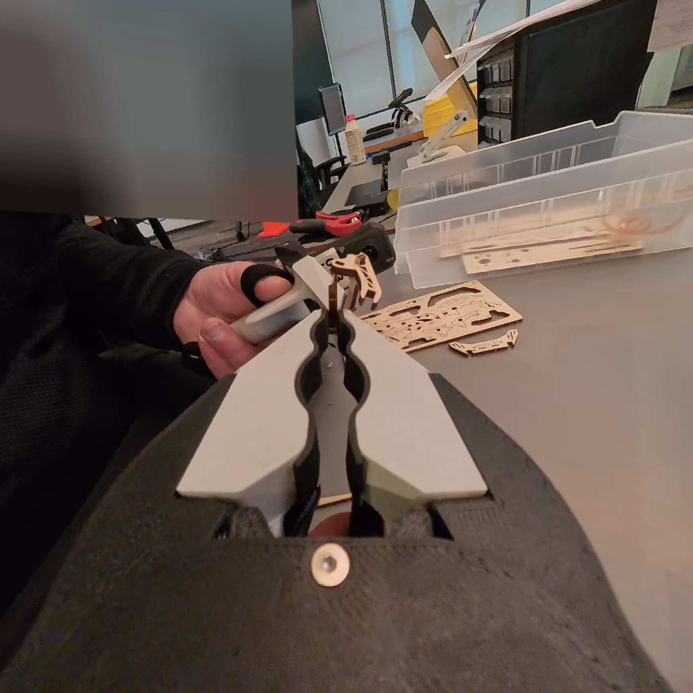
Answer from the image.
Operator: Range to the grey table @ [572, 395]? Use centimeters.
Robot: 22.2 cm
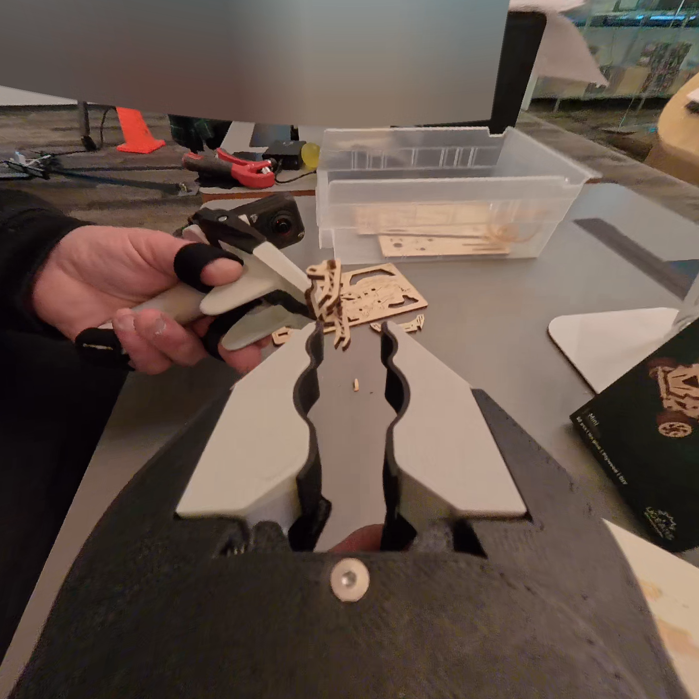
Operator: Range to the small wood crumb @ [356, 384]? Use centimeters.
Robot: 27.2 cm
